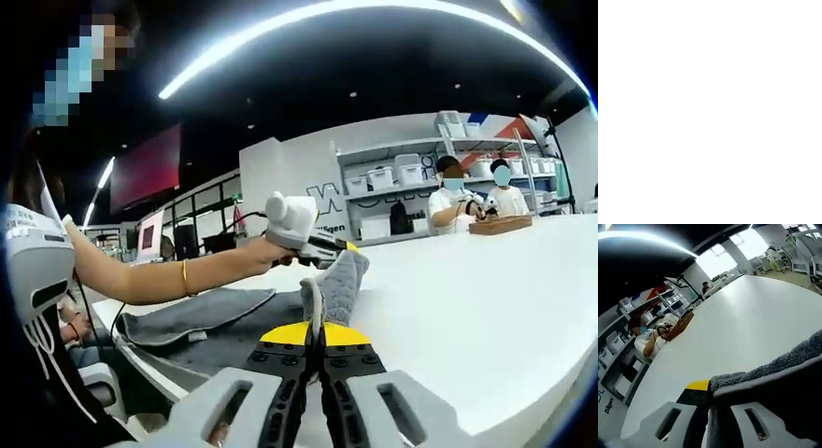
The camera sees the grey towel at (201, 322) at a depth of 0.28 m.
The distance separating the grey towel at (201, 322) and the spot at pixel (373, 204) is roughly 2.92 m.
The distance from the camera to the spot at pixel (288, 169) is 3.21 m.
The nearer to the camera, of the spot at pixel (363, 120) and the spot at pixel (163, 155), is the spot at pixel (163, 155).
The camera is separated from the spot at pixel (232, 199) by 4.04 m.
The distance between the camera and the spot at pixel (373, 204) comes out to 2.89 m.
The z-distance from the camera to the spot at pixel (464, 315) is 0.18 m.
